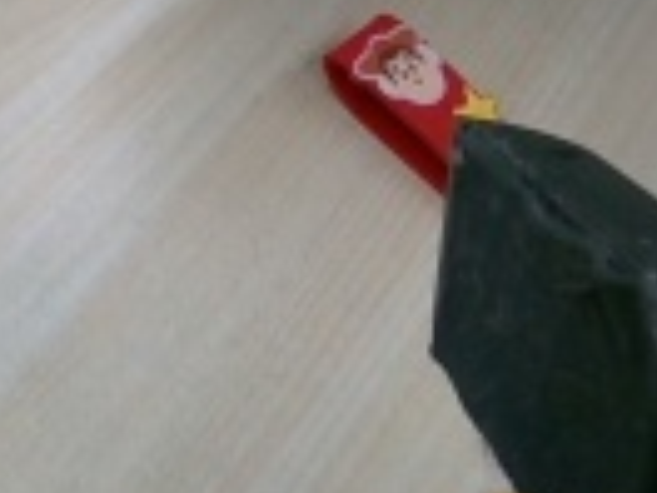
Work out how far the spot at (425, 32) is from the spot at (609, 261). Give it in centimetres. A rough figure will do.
Close to 17 centimetres.
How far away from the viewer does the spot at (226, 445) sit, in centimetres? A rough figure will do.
About 19 centimetres from the camera.
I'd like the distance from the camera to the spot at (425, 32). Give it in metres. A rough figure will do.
I'd estimate 0.24 metres.
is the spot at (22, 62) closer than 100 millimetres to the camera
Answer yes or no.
no
